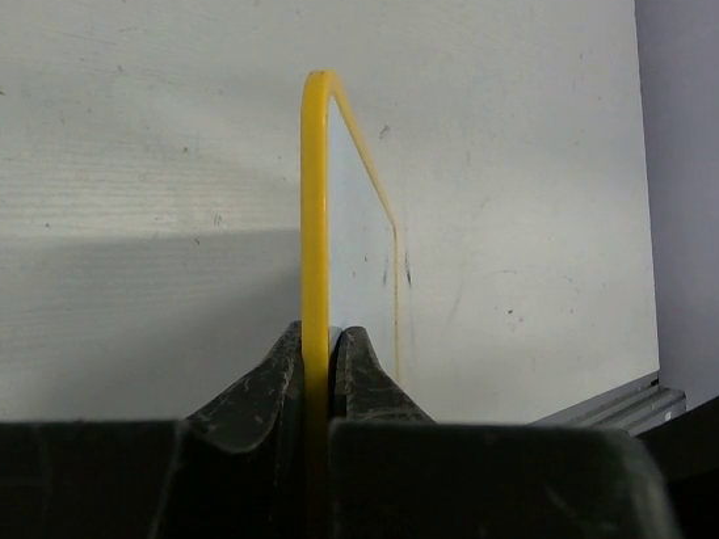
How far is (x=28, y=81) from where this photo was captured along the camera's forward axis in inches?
10.00

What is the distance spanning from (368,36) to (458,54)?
110 mm

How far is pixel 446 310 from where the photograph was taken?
1.471ft

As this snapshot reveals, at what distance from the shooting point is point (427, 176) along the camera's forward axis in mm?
439

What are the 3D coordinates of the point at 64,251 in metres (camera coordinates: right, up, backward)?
(-0.153, 0.010, -0.261)

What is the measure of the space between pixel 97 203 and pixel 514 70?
0.427 m

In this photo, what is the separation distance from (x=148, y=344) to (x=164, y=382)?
0.079 ft

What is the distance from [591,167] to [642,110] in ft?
0.719

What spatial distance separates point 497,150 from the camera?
0.505 m

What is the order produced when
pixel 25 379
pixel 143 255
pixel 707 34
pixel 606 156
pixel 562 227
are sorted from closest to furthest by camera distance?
pixel 25 379, pixel 143 255, pixel 562 227, pixel 606 156, pixel 707 34

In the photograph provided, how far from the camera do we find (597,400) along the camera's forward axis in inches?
24.26

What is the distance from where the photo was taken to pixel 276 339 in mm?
339

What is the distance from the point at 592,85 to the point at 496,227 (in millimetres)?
276

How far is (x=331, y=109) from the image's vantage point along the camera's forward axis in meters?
0.123

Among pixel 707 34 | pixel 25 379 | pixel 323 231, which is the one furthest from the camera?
pixel 707 34

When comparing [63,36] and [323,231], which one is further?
[63,36]

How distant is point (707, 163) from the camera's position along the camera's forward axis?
0.711m

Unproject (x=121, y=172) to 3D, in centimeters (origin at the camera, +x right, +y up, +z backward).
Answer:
(-13.2, 5.4, -28.1)

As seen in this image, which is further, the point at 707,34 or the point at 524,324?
the point at 707,34

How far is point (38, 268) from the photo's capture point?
0.832ft

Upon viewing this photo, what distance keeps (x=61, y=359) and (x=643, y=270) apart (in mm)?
708

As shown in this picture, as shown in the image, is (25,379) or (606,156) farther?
(606,156)

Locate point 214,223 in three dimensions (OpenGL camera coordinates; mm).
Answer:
(-89, 28, -315)
